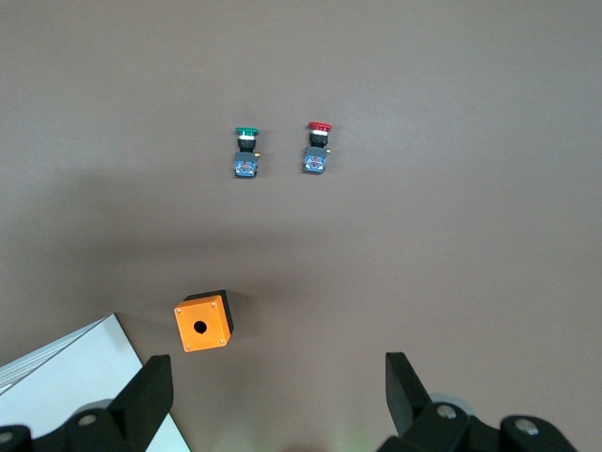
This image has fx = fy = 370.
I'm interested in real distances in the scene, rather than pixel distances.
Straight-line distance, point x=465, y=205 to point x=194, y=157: 46.6 centimeters.
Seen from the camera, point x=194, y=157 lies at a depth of 61.4 centimeters.
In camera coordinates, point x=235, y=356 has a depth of 66.8 centimeters.
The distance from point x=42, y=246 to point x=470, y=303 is 76.8 centimeters.
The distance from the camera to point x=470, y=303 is 64.2 centimeters.
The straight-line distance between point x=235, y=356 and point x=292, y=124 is 42.5 centimeters.
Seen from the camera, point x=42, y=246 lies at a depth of 64.3 centimeters.
